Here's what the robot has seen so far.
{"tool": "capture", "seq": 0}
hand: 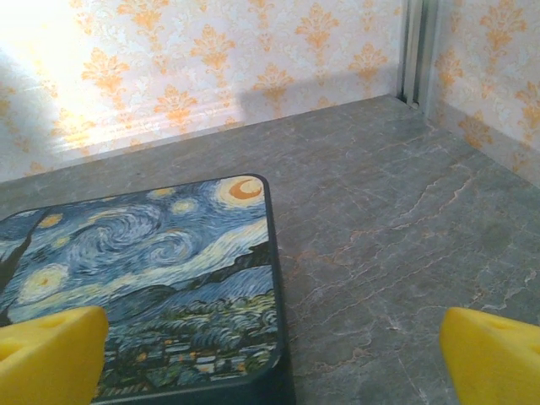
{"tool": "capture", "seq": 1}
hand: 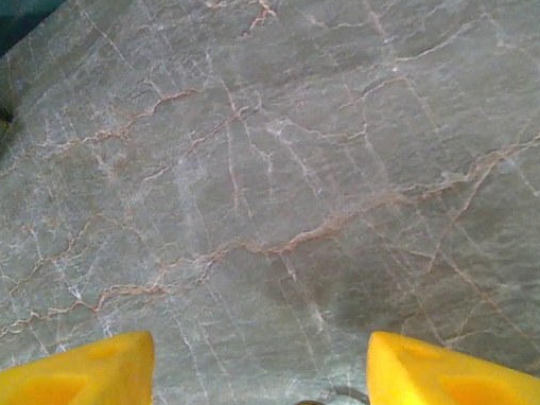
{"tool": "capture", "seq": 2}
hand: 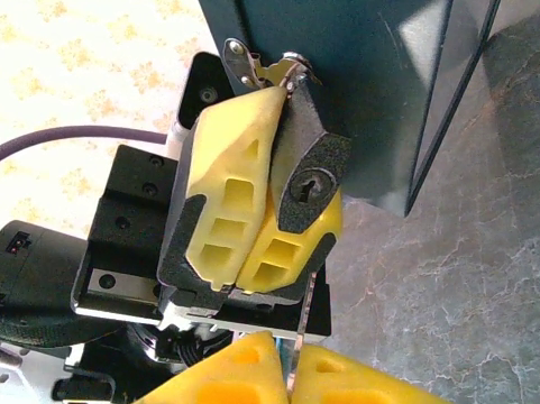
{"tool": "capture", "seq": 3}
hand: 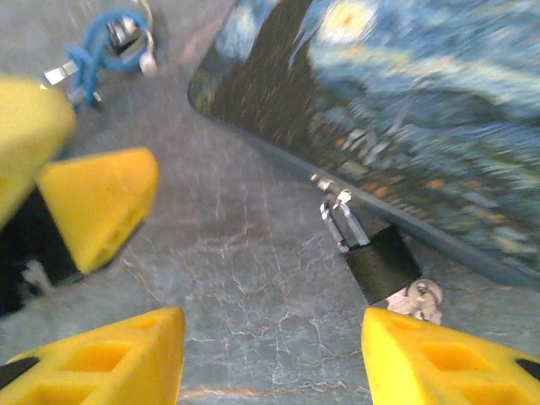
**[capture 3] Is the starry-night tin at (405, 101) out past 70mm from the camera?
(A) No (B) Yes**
B

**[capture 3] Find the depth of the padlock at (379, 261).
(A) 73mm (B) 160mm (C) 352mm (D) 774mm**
B

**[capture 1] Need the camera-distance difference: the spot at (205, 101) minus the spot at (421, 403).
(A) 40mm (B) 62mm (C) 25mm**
B

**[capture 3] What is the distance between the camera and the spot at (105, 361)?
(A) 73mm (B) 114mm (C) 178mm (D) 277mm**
A

